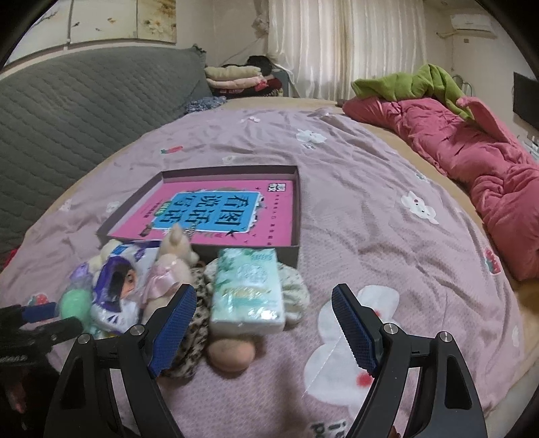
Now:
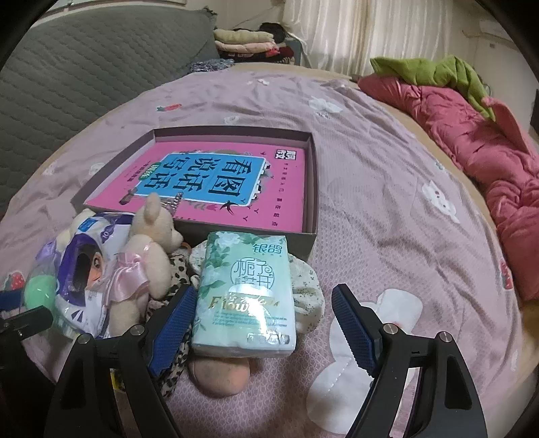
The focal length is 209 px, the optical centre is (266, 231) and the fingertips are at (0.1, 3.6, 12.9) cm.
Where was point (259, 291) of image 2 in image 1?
[256, 284]
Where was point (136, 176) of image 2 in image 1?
[151, 212]
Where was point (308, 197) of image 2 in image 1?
[295, 220]
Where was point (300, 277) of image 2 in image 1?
[288, 278]
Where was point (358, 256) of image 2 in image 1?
[339, 262]
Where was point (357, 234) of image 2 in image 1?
[339, 245]
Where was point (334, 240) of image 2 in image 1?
[318, 252]
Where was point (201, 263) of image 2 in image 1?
[214, 273]
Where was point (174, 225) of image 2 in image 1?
[192, 247]
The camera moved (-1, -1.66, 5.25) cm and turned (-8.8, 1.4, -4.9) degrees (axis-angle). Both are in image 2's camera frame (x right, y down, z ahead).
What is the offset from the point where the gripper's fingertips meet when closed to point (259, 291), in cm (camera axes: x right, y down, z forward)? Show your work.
In image 1: (256, 284)
Lens distortion: small
Without the rotation = (256, 284) rotated by (8.8, -1.4, 4.9) degrees = (248, 250)
Disparity in y = 250 − 291 = -41 px
Pixels from centre = 250 − 231 = 19 px
Depth = (focal length × move down − pixels from centre × move ahead) / disparity = (209 × (-1.66) − 19 × 5.25) / (-41) = (-346.94 − 99.75) / (-41) = -446.69 / (-41) = 10.9 cm
Right of the camera = (x − centre x) × depth / focal length = (259 − 266) × 10.9 / 209 = -0.4 cm
Down from the camera = (y − centre y) × depth / focal length = (291 − 231) × 10.9 / 209 = 3.1 cm
From the fingertips = (right, down, depth) − fingertips = (-0.4, 3.1, 10.9) − (0.1, 3.6, 12.9) = (-0.5, -0.5, -2.0) cm
Between the fingers? yes
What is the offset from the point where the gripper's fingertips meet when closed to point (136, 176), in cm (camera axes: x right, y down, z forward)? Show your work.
In image 1: (151, 212)
Lens distortion: too large to triangulate
Depth by eye ≈ 26.5 cm
Right of the camera ≈ -19.7 cm
Down from the camera ≈ -8.4 cm
From the fingertips = (right, down, depth) − fingertips = (-19.7, -8.4, 26.5) − (0.1, 3.6, 12.9) = (-19.8, -12.0, 13.6) cm
Between the fingers? no
